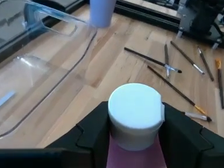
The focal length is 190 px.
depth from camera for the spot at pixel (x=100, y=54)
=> 42.3 cm
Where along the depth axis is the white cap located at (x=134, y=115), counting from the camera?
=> 8.2 cm
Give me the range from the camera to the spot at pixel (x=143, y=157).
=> 9.2 cm
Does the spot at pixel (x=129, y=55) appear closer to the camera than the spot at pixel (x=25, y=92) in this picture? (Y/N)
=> N
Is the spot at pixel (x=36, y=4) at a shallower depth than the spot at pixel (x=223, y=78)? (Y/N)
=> Y
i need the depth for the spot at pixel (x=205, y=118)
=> 33.0 cm
